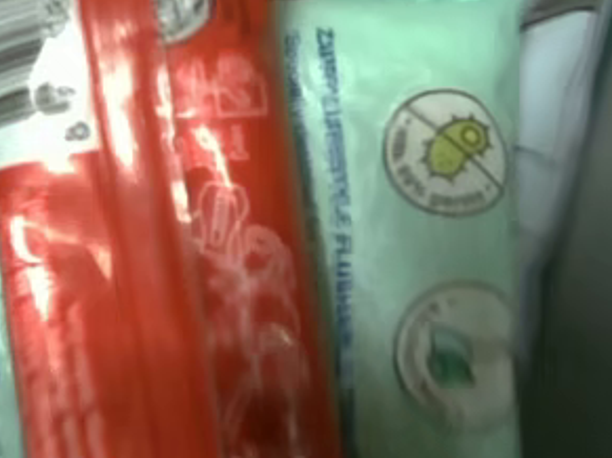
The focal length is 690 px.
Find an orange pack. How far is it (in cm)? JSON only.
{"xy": [173, 377], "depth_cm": 6.0}
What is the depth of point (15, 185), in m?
0.063
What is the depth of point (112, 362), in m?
0.060
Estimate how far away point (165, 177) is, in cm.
6.2
